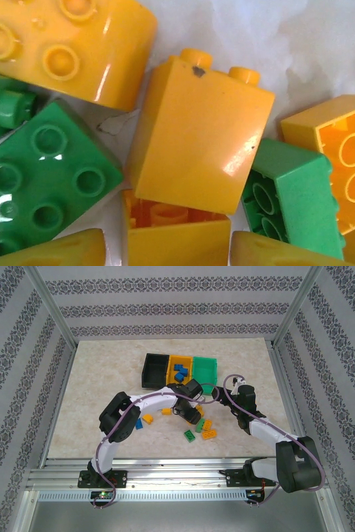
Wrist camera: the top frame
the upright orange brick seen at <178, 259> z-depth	8.2 cm.
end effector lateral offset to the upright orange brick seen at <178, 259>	0.3 cm to the right.
